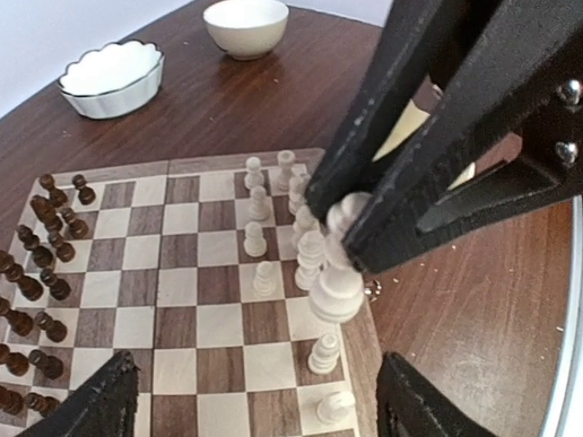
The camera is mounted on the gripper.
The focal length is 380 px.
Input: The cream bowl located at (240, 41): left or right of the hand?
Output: Left
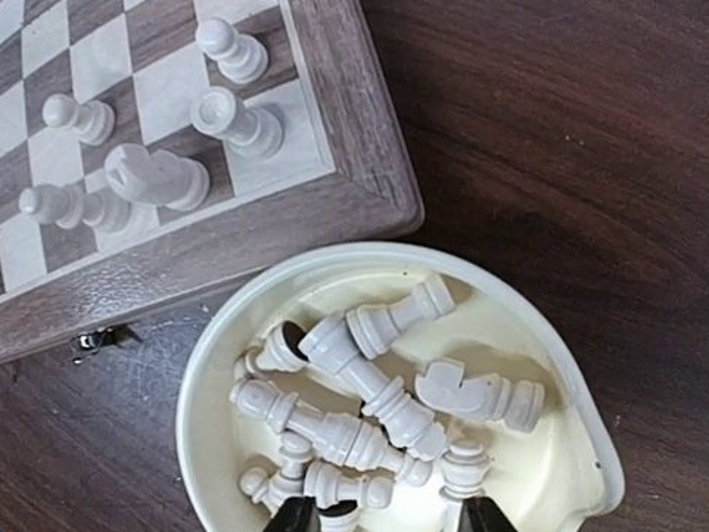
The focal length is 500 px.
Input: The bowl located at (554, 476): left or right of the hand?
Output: Right
